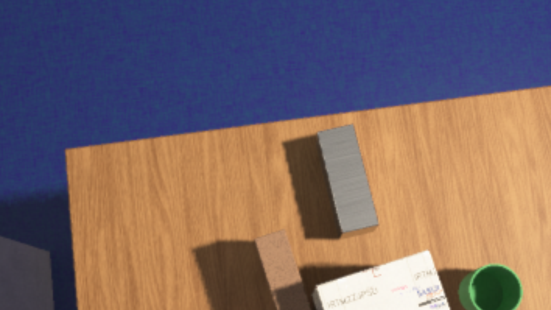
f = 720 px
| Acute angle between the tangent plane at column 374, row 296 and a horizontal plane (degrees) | 0 degrees |
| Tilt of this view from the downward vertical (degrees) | 14 degrees |
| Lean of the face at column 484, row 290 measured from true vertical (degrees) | 90 degrees |
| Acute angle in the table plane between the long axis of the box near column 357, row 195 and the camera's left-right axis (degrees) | 77 degrees |
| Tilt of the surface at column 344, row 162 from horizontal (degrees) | 0 degrees |
